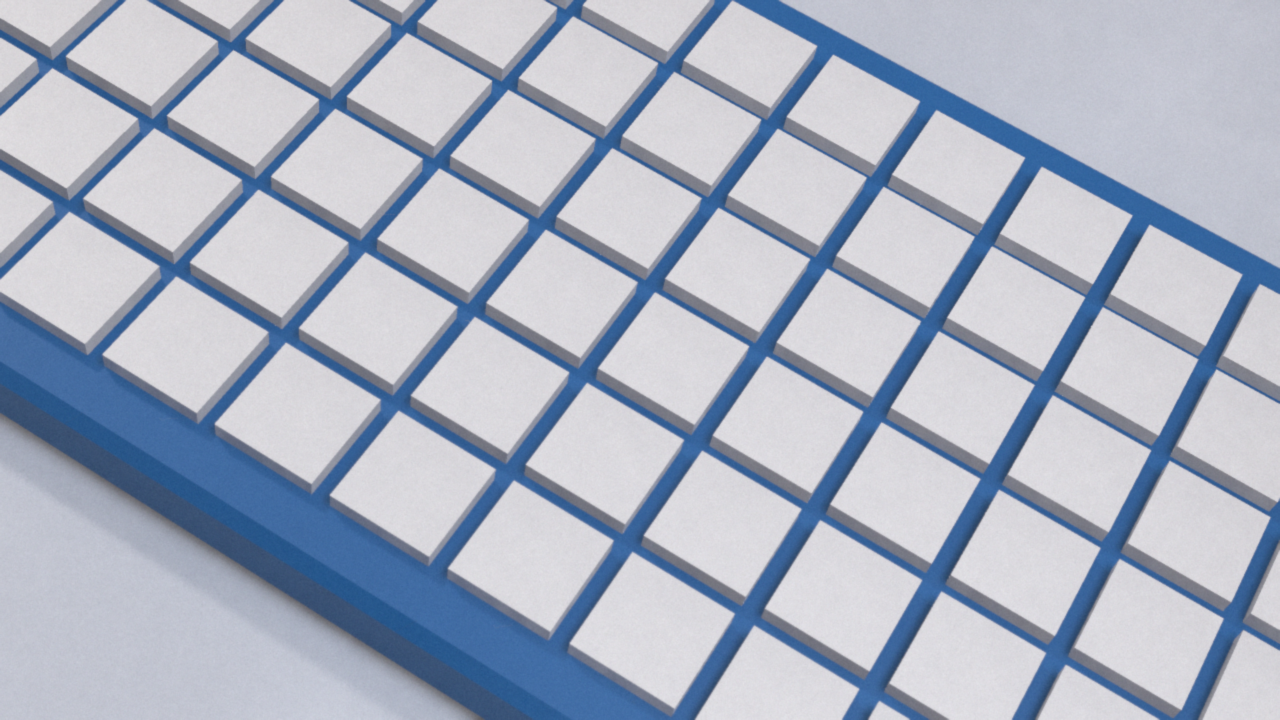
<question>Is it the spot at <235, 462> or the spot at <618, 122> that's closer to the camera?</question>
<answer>the spot at <235, 462></answer>
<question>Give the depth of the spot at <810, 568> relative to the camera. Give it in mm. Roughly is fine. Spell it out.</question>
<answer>two hundred fifty-seven millimetres</answer>
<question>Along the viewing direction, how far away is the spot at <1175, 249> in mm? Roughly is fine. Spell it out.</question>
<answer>two hundred ninety-five millimetres</answer>
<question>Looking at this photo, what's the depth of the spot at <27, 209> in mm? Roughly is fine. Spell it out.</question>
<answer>two hundred seventy-one millimetres</answer>
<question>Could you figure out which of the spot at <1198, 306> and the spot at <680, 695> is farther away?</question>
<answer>the spot at <1198, 306></answer>
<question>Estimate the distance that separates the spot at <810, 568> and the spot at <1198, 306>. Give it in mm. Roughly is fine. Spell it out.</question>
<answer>seventy-nine millimetres</answer>
